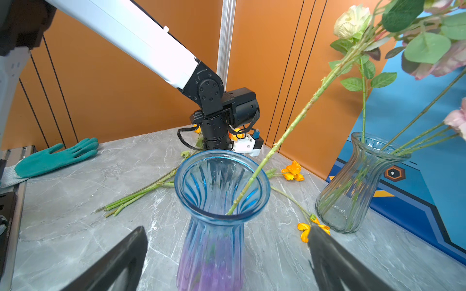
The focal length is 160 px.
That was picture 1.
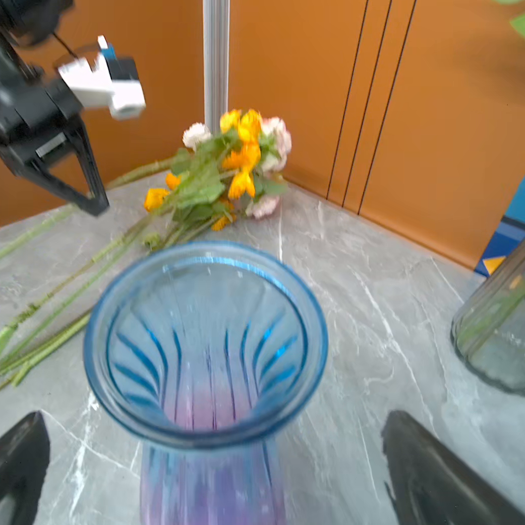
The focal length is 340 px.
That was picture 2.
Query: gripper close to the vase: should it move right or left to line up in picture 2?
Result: Left
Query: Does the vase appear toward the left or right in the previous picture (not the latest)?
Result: Right
